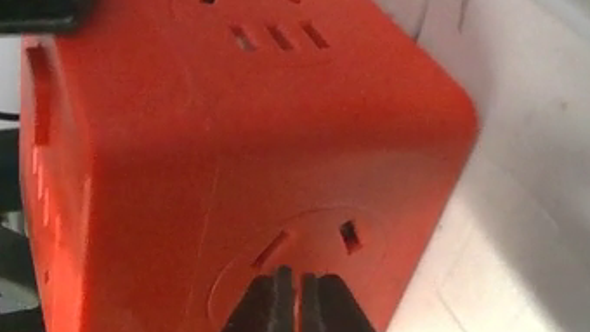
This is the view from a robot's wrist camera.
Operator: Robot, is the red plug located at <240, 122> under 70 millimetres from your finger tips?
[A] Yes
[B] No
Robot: [A] Yes
